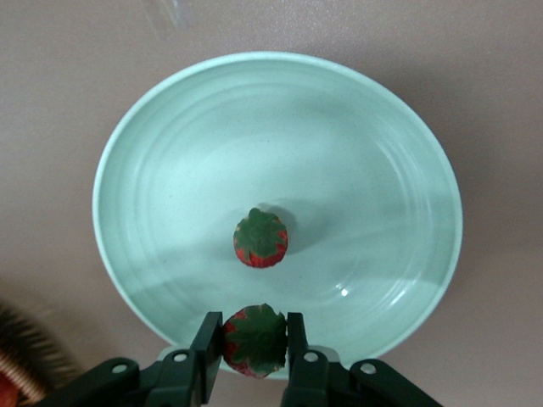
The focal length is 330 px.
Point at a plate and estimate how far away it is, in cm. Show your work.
Location: (170, 144)
Edge pixels: (95, 183), (462, 227)
Span in the image = √((462 - 95)² + (227 - 183)²) = 370 px
True span ≈ 18.8 cm
Depth = focal length · true span / span in the image = 330 · 18.8 / 370 = 16.8 cm
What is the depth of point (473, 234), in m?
0.192
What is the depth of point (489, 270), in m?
0.201
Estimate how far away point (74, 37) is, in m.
0.169
